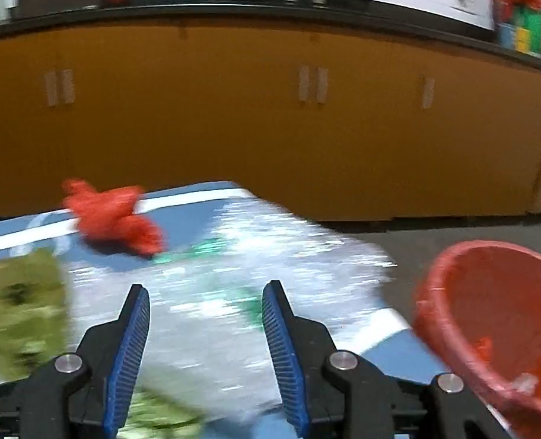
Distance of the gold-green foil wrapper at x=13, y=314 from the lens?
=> Depth: 142mm.
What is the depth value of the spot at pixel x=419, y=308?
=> The camera is 330mm from the spot at pixel x=419, y=308.
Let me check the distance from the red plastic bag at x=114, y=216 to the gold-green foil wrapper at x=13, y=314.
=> 193mm or so.
